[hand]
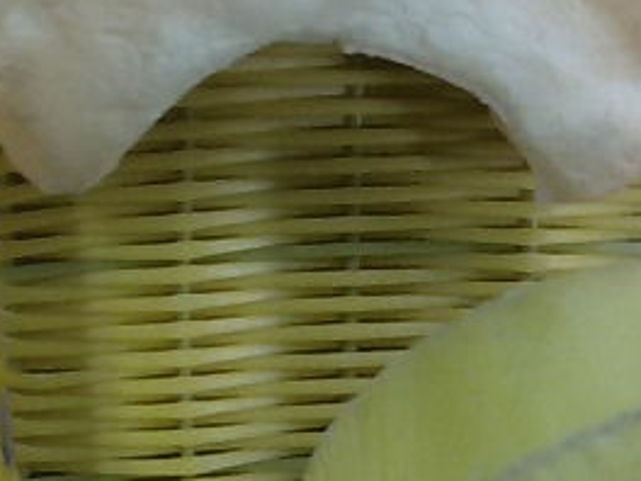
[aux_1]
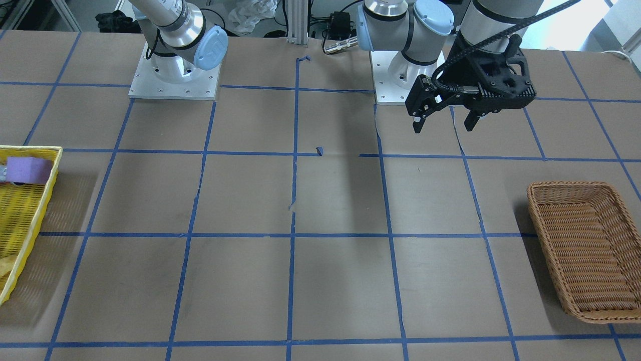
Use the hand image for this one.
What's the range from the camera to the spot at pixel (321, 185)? Its depth is about 214mm.
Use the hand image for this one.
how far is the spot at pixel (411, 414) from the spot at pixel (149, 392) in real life They're about 73mm apart.
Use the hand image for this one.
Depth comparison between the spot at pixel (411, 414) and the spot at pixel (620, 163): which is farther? The spot at pixel (620, 163) is more distant.
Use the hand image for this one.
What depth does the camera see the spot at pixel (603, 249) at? I'd estimate 222mm.
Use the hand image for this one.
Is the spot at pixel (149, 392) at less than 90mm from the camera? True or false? False.
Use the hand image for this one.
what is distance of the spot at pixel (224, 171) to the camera Estimated at 209mm.
